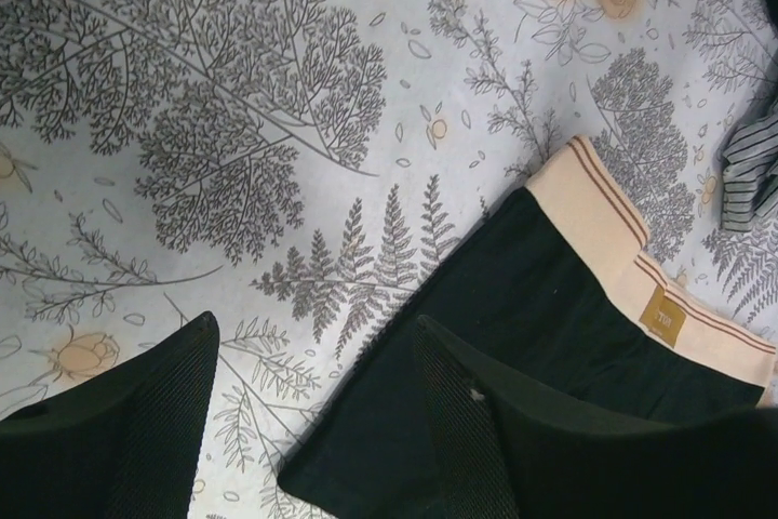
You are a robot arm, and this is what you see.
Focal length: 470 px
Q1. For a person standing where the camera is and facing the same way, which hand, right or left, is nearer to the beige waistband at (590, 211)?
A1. right

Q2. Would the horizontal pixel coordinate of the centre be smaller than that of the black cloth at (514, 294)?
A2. yes

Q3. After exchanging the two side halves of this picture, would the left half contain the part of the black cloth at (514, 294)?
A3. yes

